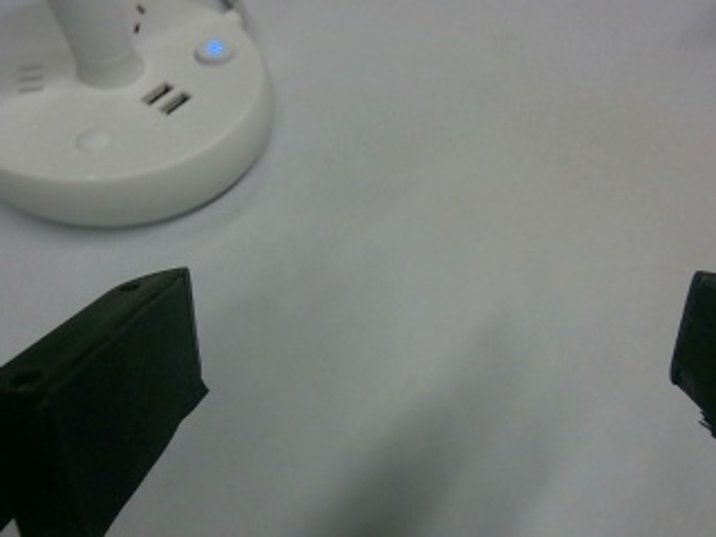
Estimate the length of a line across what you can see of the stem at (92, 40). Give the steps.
Actual span ≈ 2.0 cm
Edges: (72, 49), (125, 26)
Span in pixels = sqrt((125 - 72)^2 + (49 - 26)^2) = 58 px
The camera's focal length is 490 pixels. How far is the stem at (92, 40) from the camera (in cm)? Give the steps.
Distance from the camera = focal length * actual span / span in pixels = 490 * 2.0 / 58 = 16.9 cm
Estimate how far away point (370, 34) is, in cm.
27.3
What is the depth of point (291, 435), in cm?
15.4
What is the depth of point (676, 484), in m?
0.161
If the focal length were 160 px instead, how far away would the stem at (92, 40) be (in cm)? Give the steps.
Distance from the camera = focal length * actual span / span in pixels = 160 * 2.0 / 58 = 5.5 cm
